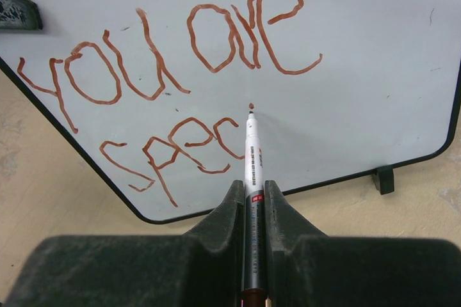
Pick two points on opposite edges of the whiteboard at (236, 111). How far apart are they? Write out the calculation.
Physical size ≈ 31.2 cm
Opposite edges: (42, 111), (458, 111)
Apparent size = 458 - 42 = 416 px
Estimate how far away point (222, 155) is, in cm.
23.2
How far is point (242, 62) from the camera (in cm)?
18.3
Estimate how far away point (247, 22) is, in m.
0.167
